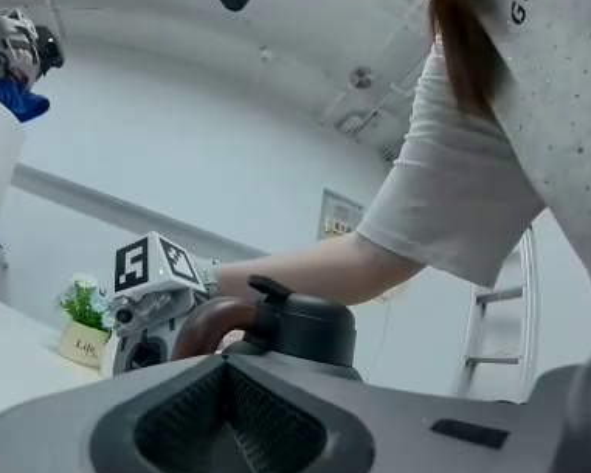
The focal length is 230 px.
Please report the distance between the lens and point [51, 239].
A) 0.60 m
B) 1.06 m
Answer:
B
how far is point [72, 53] from point [165, 44] in real life
A) 1.89 m
B) 1.02 m
C) 0.29 m
D) 0.55 m
Answer:
B
From this vantage point, how far off is point [267, 248]?
A) 1.76 m
B) 5.35 m
C) 3.07 m
Answer:
A
What is the distance between point [267, 248] and point [352, 193], measured point to point?
A) 1.11 m
B) 0.36 m
C) 0.64 m
Answer:
A
Between point [165, 44] and point [19, 239], which is further from where the shot was taken?
A) point [165, 44]
B) point [19, 239]
Answer:
A
